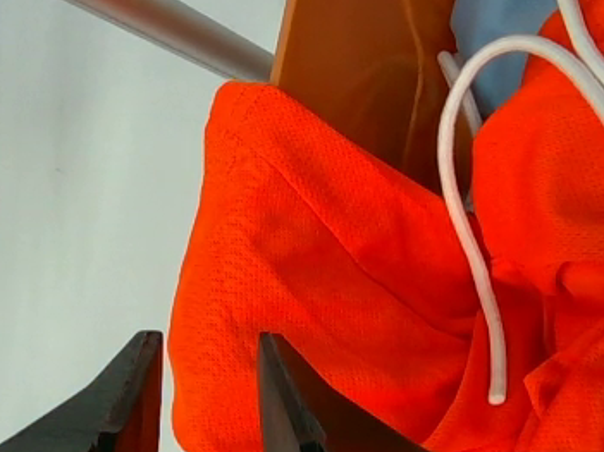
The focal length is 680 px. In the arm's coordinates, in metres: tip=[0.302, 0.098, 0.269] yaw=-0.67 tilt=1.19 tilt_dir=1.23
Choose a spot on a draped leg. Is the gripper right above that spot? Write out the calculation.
Draped leg: pixel (346, 286)
Spot straight below the gripper: (443, 365)
Gap right in the picture ≈ -0.030 m
Gap up in the picture ≈ 0.031 m
Picture right, in the arm's axes = (cos(yaw), sin(yaw)) = (cos(-0.67), sin(-0.67)) = (0.784, -0.621)
Picture up, in the arm's axes = (-sin(yaw), cos(yaw)) = (0.621, 0.784)
Move = gap right × picture right + gap up × picture up = -0.030 × (0.784, -0.621) + 0.031 × (0.621, 0.784) = (-0.004, 0.043) m
New position = tip + move = (0.302, 0.098) + (-0.004, 0.043) = (0.298, 0.141) m
Length of the move = √((-0.004)² + 0.043²) = 0.043 m
Lined up (within 0.02 m)? 0.043 ≥ 0.02, so no
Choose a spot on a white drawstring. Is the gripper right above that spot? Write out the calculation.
White drawstring: pixel (449, 167)
Spot straight below the gripper: (443, 365)
Gap right in the picture ≈ 0.009 m
Gap up in the picture ≈ 0.076 m
Picture right, in the arm's axes = (cos(yaw), sin(yaw)) = (cos(-0.67), sin(-0.67)) = (0.784, -0.621)
Picture up, in the arm's axes = (-sin(yaw), cos(yaw)) = (0.621, 0.784)
Move = gap right × picture right + gap up × picture up = 0.009 × (0.784, -0.621) + 0.076 × (0.621, 0.784) = (0.054, 0.054) m
New position = tip + move = (0.302, 0.098) + (0.054, 0.054) = (0.356, 0.152) m
Length of the move = √(0.054² + 0.054²) = 0.076 m
Lined up (within 0.02 m)? 0.076 ≥ 0.02, so no
